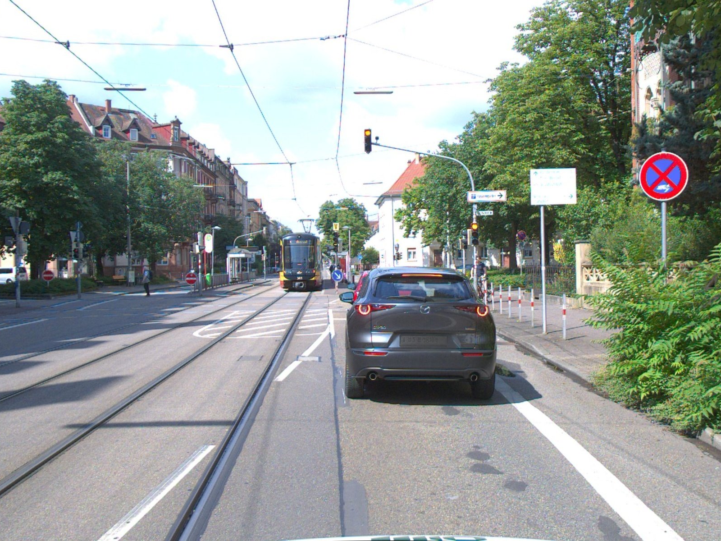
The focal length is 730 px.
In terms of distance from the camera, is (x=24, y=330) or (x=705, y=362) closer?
(x=705, y=362)

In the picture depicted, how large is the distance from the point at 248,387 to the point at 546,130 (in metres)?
27.1

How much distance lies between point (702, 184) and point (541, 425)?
6.91 metres

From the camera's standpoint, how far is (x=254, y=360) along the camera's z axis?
39.4 ft

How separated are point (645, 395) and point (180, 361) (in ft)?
24.5

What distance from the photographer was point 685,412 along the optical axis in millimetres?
7265

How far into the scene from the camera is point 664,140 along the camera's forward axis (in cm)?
1356

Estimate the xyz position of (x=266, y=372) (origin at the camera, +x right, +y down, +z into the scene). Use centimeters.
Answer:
(-135, 140, 1055)

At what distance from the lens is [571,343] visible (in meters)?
14.1

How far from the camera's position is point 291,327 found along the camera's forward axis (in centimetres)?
1859

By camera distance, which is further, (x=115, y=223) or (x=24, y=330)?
(x=115, y=223)

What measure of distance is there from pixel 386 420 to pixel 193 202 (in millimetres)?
66547

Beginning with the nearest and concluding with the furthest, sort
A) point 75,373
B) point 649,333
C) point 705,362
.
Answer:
1. point 705,362
2. point 649,333
3. point 75,373

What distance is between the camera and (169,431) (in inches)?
276

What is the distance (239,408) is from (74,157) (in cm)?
4410

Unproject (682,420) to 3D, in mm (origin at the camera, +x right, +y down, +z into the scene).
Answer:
(3212, 1433, 7160)

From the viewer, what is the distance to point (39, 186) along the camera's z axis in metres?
46.6

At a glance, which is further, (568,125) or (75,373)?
(568,125)

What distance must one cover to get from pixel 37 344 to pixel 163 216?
186 feet

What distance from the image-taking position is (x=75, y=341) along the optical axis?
53.6 ft

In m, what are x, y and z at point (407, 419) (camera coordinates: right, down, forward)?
(0.50, 1.50, 7.71)

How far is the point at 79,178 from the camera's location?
50564 millimetres

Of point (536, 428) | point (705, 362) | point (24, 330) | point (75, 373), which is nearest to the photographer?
point (705, 362)
